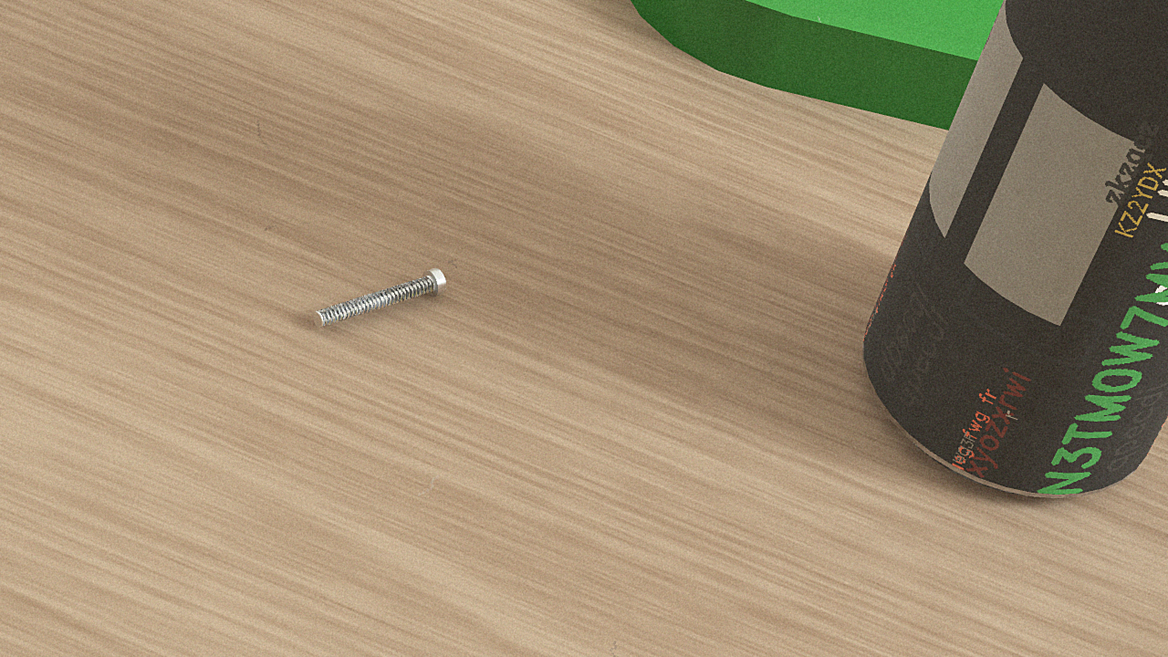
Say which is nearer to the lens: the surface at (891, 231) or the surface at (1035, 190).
The surface at (1035, 190)
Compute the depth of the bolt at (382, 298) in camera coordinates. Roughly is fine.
47 centimeters
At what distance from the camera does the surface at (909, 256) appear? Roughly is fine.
47 centimeters
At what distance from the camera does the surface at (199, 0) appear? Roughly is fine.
52 centimeters
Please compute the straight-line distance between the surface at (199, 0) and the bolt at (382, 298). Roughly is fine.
8 centimeters
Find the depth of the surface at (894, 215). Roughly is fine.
52 centimeters
